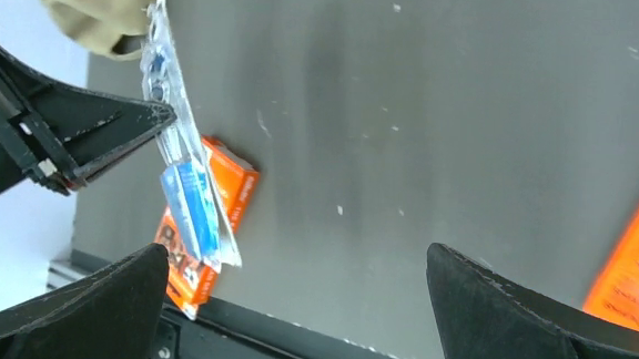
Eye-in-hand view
Left of the end effector or right of it, where's the orange pack seen at [192, 280]? left
Guess how far the orange pack seen at [192, 280] is from the lens. around 494 mm
